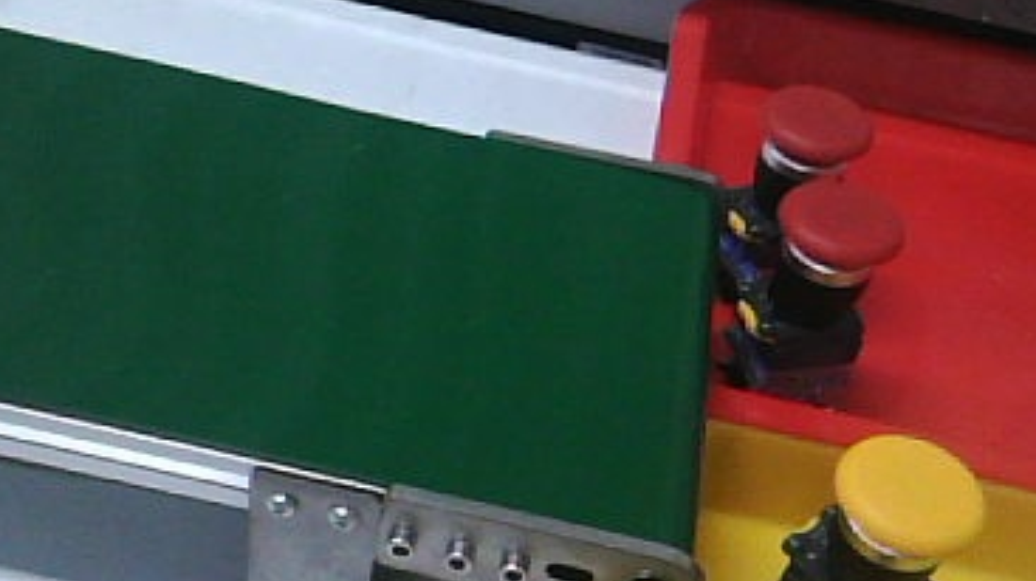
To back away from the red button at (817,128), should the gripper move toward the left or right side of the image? left
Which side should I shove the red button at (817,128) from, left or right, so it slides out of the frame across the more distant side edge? right
